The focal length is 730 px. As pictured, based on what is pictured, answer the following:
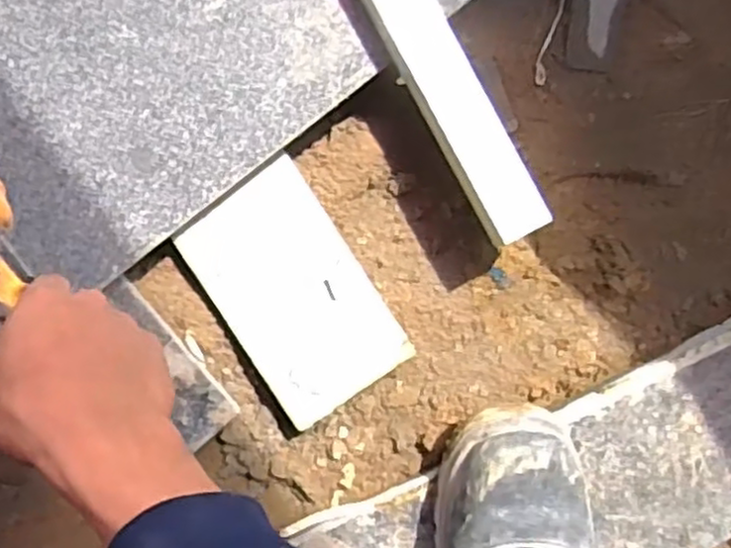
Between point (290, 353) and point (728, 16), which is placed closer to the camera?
point (290, 353)

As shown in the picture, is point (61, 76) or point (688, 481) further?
point (688, 481)

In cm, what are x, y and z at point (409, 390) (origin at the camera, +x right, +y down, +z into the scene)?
(3.3, 8.8, 56.4)

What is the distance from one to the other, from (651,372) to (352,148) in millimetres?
283

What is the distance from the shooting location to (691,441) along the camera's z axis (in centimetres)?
57.8

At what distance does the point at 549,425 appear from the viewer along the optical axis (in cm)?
50.5

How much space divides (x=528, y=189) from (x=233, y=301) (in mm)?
223

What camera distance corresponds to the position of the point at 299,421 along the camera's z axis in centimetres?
53.4

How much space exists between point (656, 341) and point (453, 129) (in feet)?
0.787

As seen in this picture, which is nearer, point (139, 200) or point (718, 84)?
point (139, 200)

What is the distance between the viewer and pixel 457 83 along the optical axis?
50.8cm

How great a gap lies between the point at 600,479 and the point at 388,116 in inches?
12.55

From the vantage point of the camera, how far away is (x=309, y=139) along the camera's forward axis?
1.820 ft

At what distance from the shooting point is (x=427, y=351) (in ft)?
1.858

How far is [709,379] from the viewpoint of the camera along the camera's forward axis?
57.5 cm

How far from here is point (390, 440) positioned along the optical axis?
1.853 feet

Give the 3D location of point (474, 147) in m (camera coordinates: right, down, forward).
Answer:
(0.076, -0.089, 0.513)

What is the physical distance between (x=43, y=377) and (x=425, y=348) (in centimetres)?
30.6

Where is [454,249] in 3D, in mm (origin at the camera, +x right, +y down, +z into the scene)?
(68, -19, 564)

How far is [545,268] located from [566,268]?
0.020m

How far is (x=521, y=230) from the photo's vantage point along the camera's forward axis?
511 millimetres
